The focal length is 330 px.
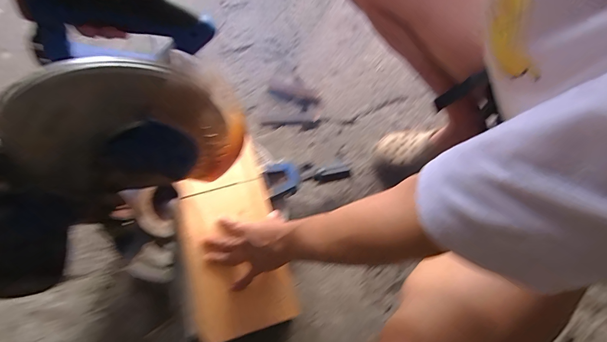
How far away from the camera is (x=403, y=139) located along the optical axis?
2.398 ft

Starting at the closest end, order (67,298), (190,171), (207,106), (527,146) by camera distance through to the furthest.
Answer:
(527,146), (207,106), (190,171), (67,298)

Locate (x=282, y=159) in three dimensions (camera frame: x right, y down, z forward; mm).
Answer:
(-49, -28, 750)

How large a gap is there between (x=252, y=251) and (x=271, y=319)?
0.369 feet

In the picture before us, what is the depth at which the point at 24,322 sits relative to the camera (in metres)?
0.594

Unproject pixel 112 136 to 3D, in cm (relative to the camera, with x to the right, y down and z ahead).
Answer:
(-22.6, -4.1, 38.5)

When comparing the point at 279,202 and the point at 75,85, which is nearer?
the point at 75,85

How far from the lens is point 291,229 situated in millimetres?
422

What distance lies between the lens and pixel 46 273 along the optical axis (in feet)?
1.411

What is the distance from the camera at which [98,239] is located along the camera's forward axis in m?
0.658

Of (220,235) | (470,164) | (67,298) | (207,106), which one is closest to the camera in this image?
(470,164)

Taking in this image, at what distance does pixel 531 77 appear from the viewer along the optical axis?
0.258 m

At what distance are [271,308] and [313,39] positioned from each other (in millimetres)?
762

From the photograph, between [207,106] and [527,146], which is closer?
[527,146]

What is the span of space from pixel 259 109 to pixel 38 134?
516 millimetres

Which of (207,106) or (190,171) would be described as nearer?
(207,106)

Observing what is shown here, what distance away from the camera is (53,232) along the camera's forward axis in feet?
1.436

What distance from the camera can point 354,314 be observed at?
601mm

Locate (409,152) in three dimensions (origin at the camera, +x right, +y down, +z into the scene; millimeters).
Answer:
(229, -40, 704)

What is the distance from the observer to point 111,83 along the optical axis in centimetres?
33.2

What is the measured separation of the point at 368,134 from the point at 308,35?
39.1 cm

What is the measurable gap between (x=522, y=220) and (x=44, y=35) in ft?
1.624

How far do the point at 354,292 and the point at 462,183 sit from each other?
0.474 meters
